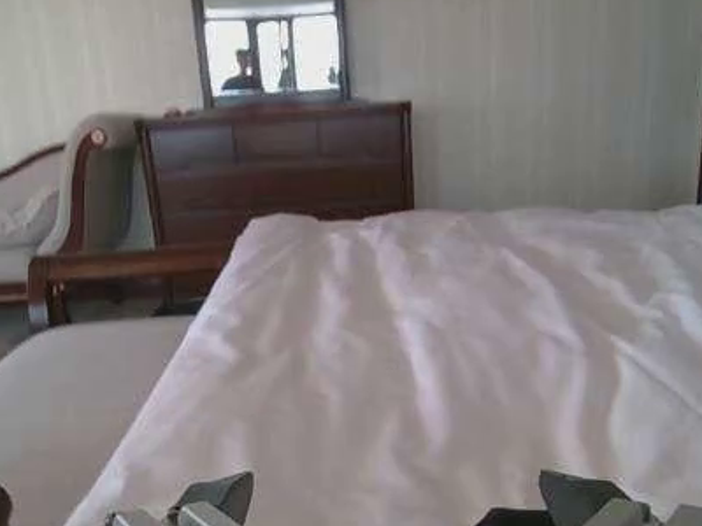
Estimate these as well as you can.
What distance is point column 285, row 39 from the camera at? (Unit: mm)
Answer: It's about 3379 millimeters away.
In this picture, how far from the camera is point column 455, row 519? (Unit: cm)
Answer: Its depth is about 44.4 centimeters.
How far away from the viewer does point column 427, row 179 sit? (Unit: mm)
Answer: It's roughly 3580 millimeters from the lens.
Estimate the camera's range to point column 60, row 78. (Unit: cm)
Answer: Roughly 336.9 centimeters.
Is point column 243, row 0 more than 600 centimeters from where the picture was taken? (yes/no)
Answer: no
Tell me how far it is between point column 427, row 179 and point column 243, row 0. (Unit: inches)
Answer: About 47.7 inches apart.
